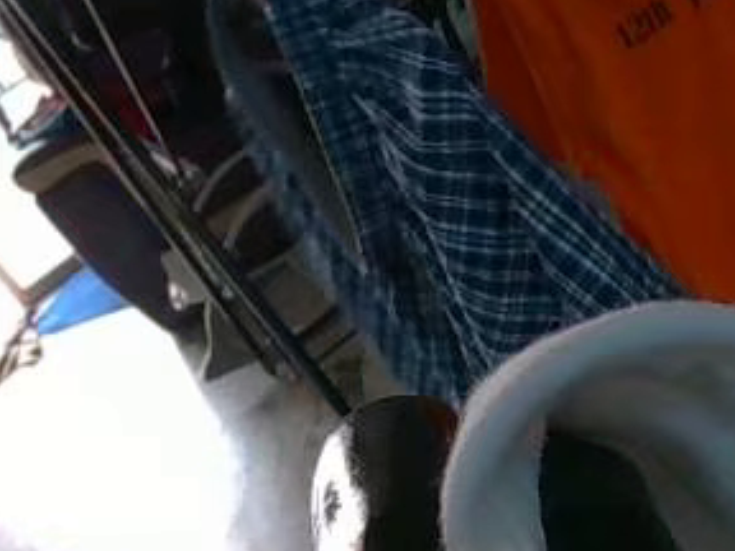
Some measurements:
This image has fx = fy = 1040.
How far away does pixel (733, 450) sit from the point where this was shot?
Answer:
80 millimeters, roughly.
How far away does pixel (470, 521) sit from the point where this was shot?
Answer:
65 millimeters, roughly.
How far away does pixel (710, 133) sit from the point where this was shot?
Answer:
793 millimeters, roughly.
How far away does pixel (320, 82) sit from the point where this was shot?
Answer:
686 millimeters, roughly.
